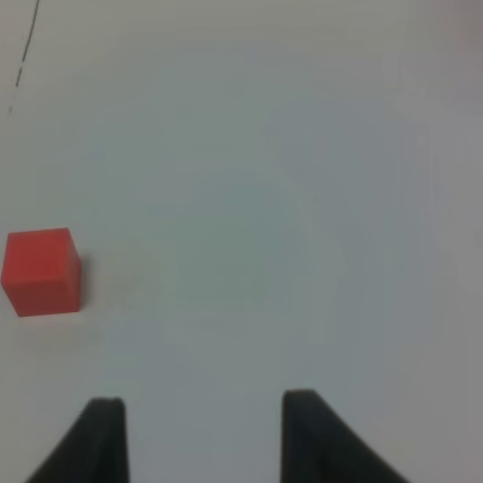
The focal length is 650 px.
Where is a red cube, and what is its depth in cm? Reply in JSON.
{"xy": [40, 274], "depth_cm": 37.7}
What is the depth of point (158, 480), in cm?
33.6
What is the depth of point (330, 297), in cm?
39.8
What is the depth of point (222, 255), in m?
0.425
